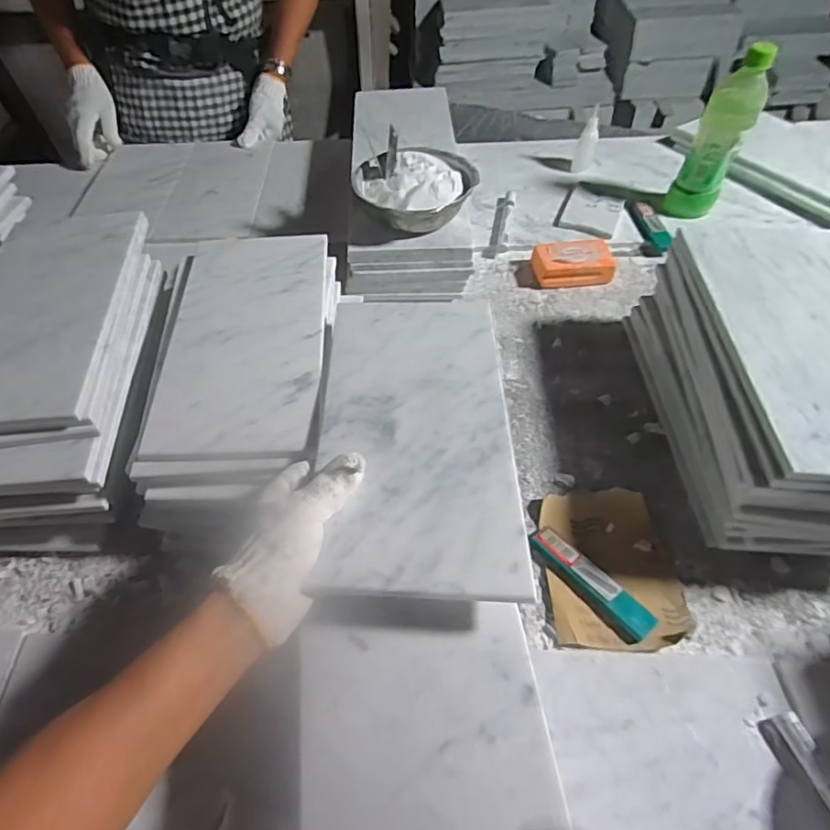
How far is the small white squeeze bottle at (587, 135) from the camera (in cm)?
86.0
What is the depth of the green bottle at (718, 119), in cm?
72.8
